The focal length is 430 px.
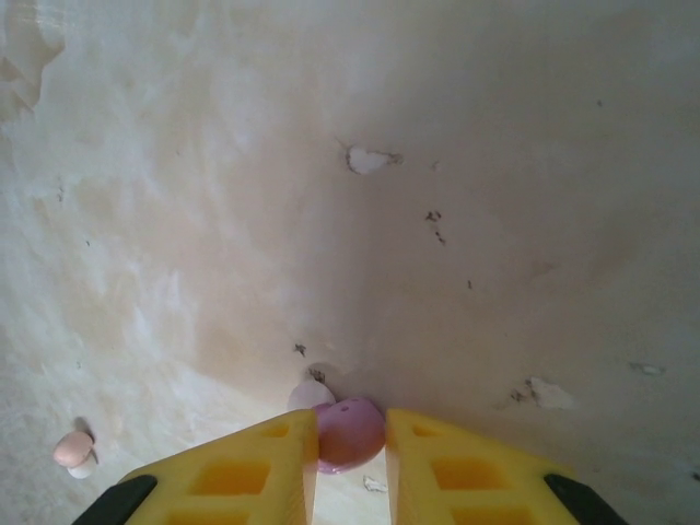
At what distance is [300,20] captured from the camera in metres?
0.080

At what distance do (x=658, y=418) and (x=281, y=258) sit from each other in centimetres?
7.8

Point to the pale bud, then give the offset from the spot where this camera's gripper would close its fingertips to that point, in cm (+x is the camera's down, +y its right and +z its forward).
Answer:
(308,395), offset (-0.3, -1.1, 1.4)

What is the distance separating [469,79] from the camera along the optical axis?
6.8 cm

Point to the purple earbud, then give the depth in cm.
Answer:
(350, 430), 9.4 cm

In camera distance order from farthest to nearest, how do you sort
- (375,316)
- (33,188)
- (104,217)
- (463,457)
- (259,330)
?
1. (33,188)
2. (104,217)
3. (259,330)
4. (375,316)
5. (463,457)

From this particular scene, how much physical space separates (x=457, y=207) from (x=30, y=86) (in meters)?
0.150

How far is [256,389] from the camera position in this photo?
12.4 cm

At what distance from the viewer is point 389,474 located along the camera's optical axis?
8.8 centimetres

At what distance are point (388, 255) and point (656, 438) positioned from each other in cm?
5.4

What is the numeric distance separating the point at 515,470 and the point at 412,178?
5.1cm

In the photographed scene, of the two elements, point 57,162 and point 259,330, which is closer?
point 259,330

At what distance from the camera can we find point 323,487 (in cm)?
12.1

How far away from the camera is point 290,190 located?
9.4 centimetres

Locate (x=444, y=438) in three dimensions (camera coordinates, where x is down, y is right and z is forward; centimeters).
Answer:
(3.0, 1.7, 7.6)

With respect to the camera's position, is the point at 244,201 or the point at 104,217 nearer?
the point at 244,201

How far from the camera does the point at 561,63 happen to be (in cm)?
6.0

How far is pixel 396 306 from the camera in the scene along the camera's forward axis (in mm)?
89

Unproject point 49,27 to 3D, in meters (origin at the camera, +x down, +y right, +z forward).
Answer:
(-0.070, -0.088, 0.125)

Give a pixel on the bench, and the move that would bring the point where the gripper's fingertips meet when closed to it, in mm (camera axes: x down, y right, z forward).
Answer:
(492, 197), offset (-47, 23, -22)
